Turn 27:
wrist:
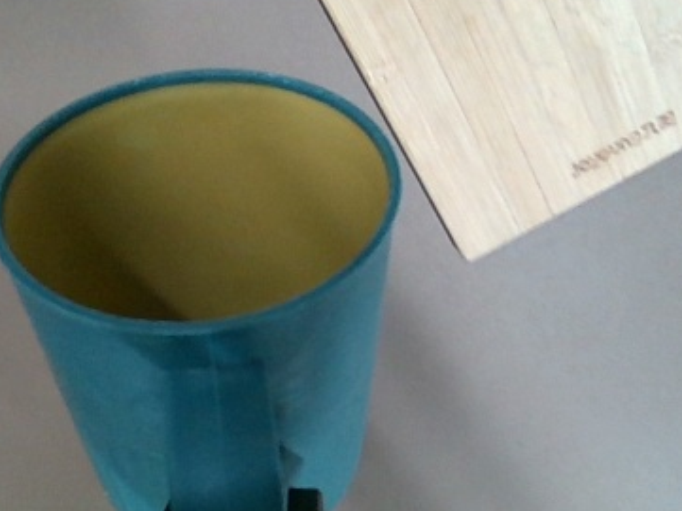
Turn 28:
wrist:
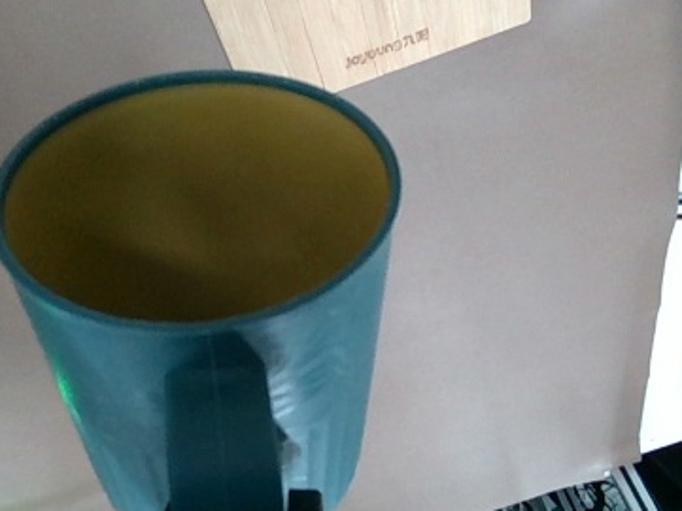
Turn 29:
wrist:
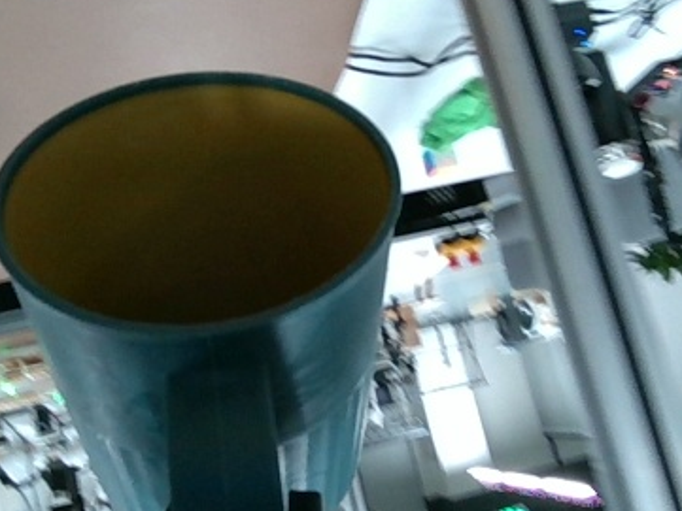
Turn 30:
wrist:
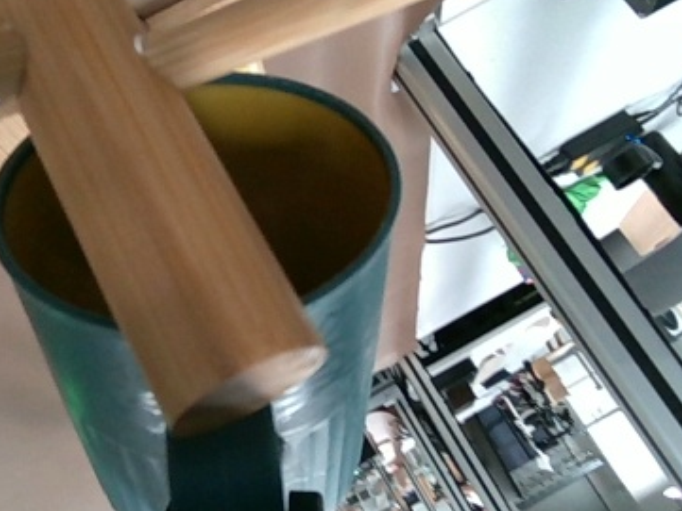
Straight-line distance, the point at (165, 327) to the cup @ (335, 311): 4 centimetres.
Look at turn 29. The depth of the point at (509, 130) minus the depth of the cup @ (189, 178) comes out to 26 centimetres.
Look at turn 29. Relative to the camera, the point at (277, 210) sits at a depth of 18 centimetres.
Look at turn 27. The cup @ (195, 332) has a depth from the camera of 12 centimetres.
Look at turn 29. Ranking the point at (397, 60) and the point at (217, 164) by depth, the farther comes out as the point at (397, 60).
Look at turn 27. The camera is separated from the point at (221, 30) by 42 centimetres.
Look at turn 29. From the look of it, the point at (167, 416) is 12 centimetres from the camera.
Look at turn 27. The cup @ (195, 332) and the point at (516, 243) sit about 41 centimetres from each other.
